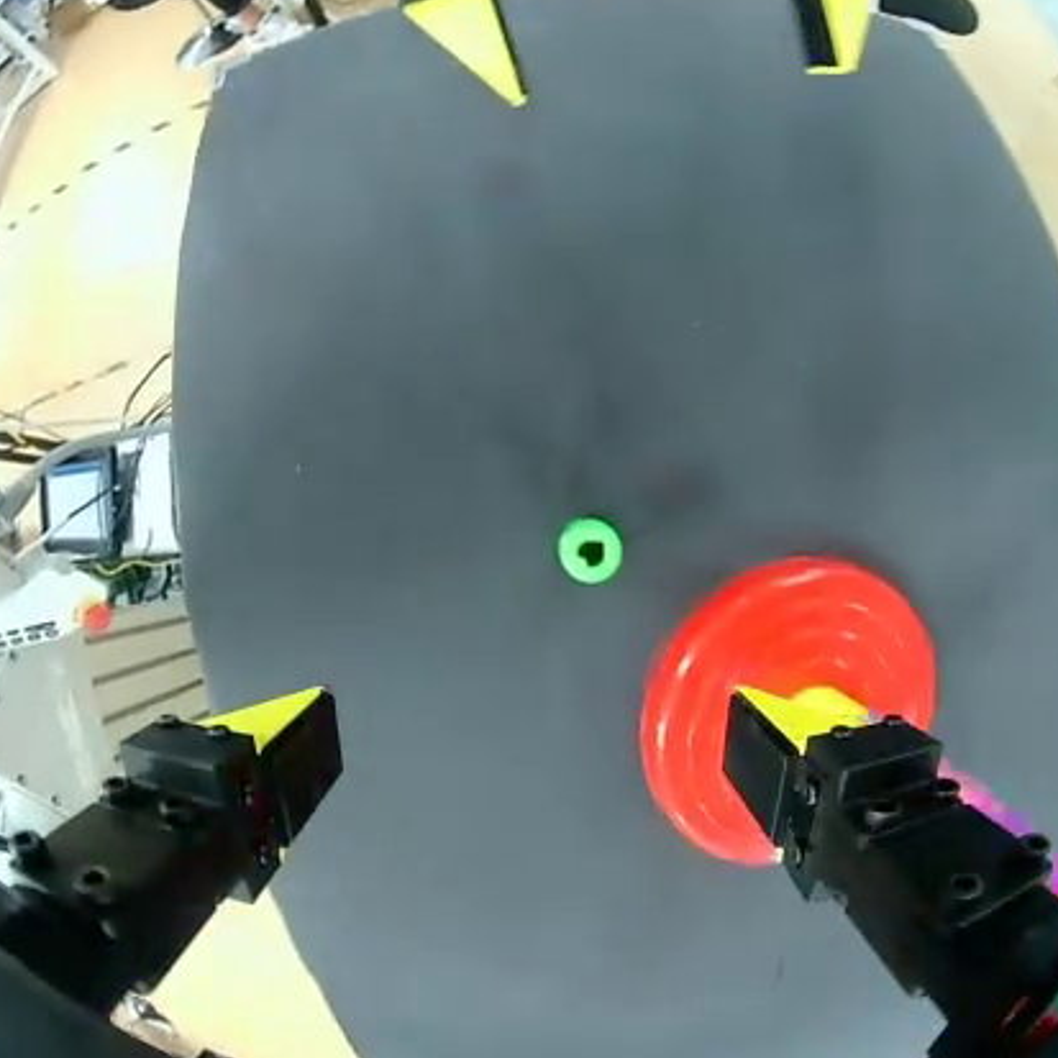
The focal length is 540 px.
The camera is 264 mm above the table.
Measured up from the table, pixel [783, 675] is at 24 mm.
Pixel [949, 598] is 0 mm above the table.
